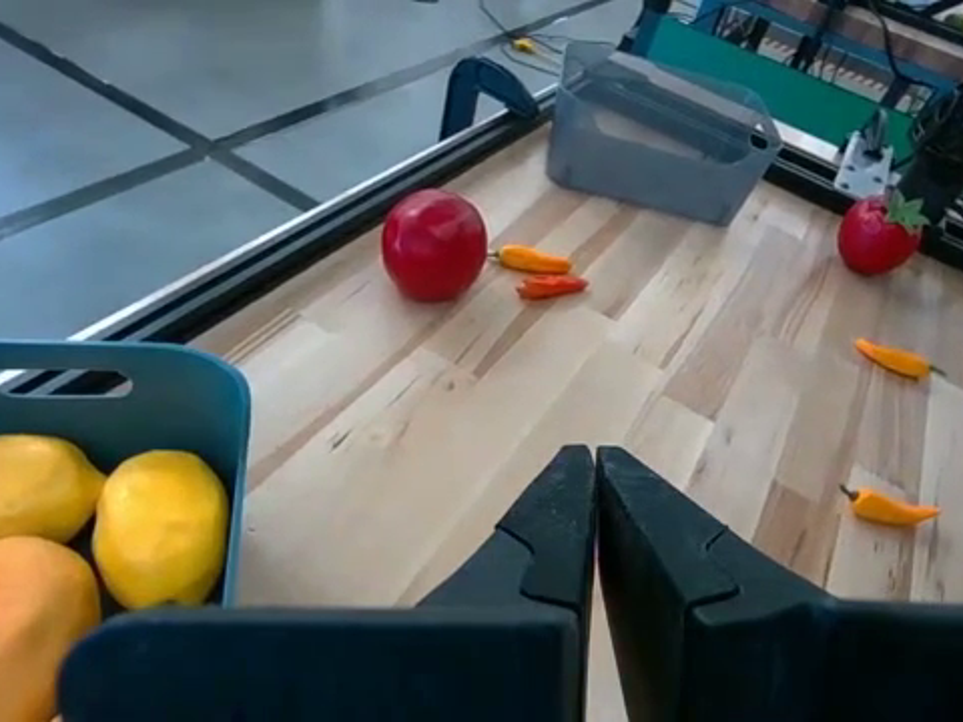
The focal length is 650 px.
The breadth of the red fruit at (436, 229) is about 65mm.
